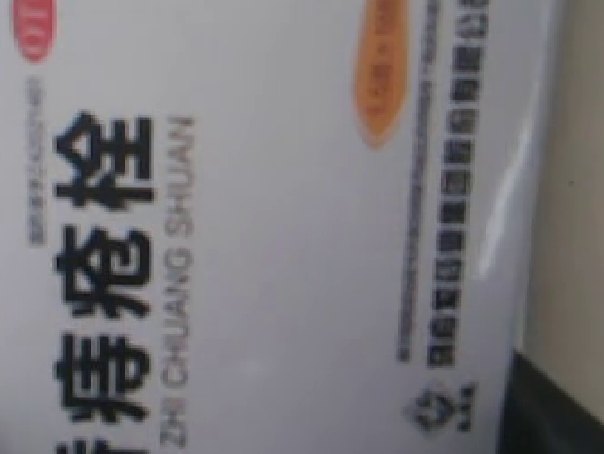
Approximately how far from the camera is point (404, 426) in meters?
0.094

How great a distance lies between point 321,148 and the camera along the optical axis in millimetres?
82

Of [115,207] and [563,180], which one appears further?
[563,180]

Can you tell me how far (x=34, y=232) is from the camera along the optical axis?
8.3 centimetres

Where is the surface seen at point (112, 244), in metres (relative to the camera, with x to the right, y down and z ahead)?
(-0.018, 0.002, 0.084)

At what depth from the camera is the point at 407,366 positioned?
9.2 centimetres

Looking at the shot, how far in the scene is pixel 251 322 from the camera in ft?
0.286

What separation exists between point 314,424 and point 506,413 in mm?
22

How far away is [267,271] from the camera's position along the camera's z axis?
8.6 centimetres

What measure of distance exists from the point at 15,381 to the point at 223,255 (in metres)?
0.025

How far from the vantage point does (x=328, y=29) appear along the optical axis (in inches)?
3.08

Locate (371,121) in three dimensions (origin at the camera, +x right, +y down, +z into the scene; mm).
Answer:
(7, -10, 82)

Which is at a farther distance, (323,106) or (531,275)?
(531,275)

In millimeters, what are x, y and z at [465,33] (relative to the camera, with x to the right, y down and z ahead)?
(15, -18, 81)

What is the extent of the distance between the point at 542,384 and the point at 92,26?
6.3cm

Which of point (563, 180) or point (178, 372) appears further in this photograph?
point (563, 180)

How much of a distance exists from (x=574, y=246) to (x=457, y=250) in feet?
0.391

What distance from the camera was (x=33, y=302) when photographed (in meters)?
0.085

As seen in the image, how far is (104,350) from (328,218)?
2.6cm

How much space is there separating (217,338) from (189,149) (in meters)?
0.019

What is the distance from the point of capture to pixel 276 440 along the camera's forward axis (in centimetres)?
9.2
